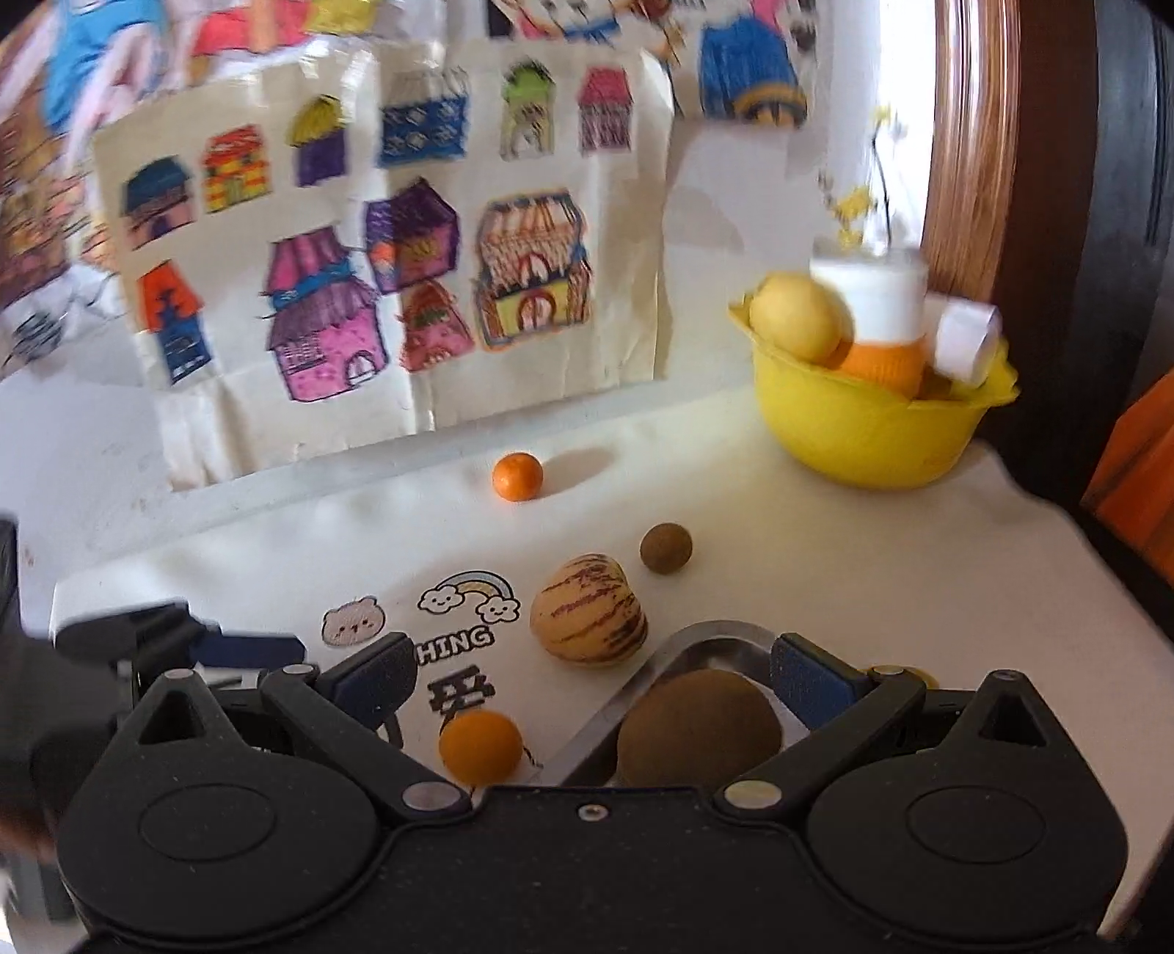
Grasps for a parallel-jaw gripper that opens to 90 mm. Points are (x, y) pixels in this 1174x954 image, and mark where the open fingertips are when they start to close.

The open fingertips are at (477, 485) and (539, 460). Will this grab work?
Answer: No

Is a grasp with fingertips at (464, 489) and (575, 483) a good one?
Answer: Yes

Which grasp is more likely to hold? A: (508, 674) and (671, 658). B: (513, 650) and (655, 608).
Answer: B

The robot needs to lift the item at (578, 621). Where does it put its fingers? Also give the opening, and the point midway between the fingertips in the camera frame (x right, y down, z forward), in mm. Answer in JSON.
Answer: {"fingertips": [[509, 637], [665, 623]], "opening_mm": 74, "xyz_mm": [-3, 59, 254]}

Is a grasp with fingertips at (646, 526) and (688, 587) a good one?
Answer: Yes

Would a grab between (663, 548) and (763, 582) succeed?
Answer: No

